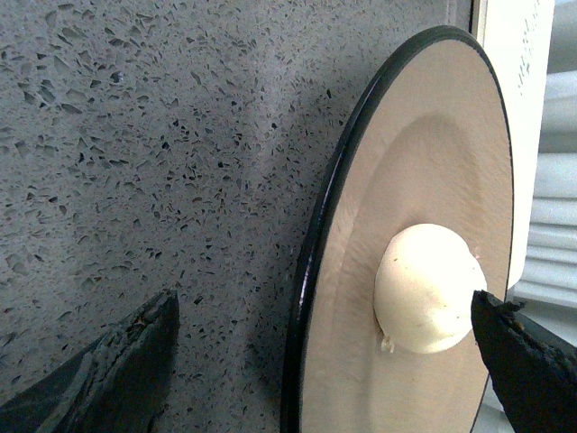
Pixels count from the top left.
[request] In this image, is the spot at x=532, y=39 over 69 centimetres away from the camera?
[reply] No.
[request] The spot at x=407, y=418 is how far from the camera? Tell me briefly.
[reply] 18.5 centimetres from the camera.
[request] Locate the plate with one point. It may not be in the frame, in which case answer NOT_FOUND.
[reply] x=352, y=297
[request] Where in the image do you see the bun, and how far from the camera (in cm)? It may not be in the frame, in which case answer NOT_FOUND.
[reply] x=425, y=290, 14.1 centimetres
